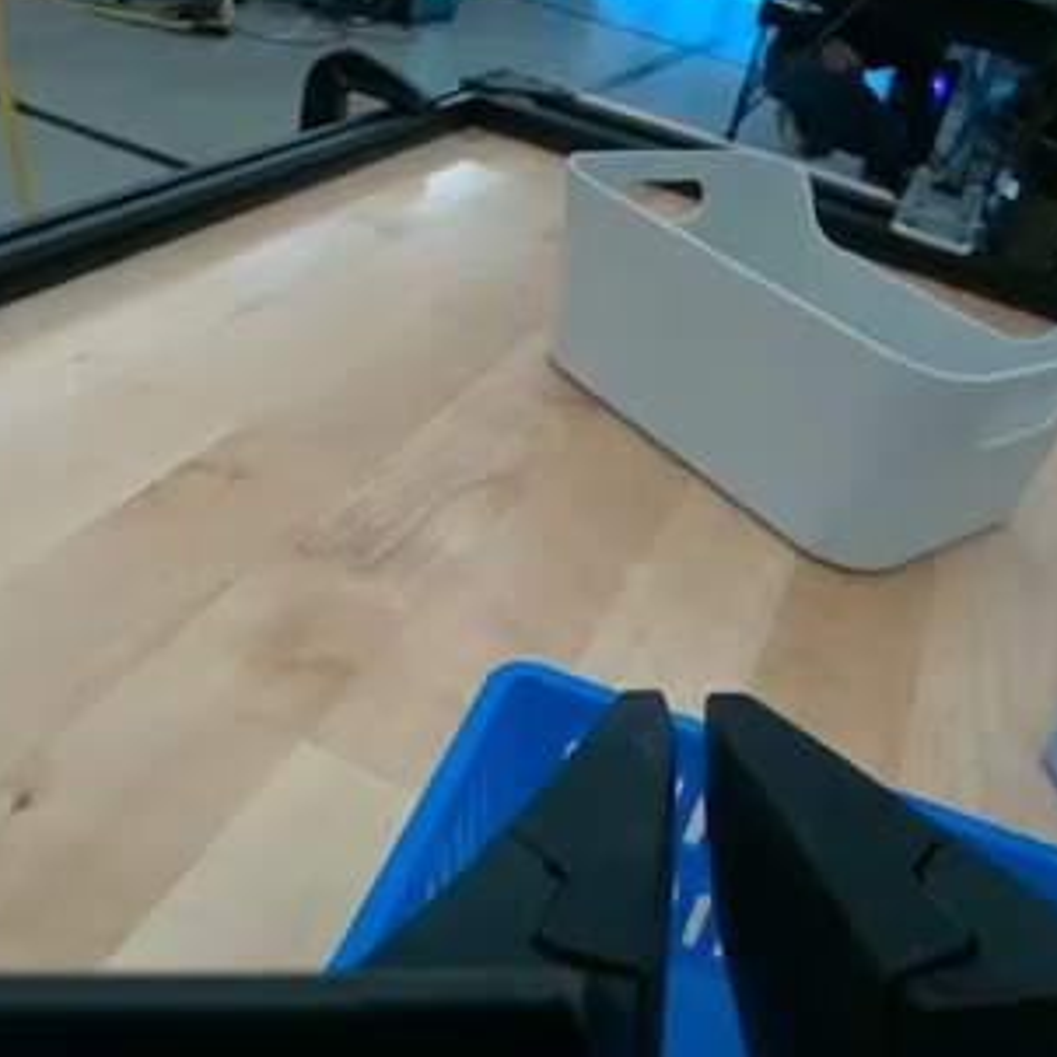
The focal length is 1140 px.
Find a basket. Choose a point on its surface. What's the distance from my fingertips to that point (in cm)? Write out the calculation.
Where the fingertips would meet: pixel (684, 731), depth: about 11.0 cm
Basket: pixel (869, 418), depth: about 37.0 cm
Forward = object depth - fingertip depth = 37.0 - 11.0 = 26.0 cm
Right of the fingertips: about 8.5 cm
Down from the fingertips: about -5.7 cm
Straight-line distance = sqrt(forward^2 + right^2 + down^2) = sqrt(26.0^2 + 8.5^2 + (-5.7)^2) = 27.9 cm
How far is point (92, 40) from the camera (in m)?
3.780
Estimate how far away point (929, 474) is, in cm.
38.5
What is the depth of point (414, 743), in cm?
29.2
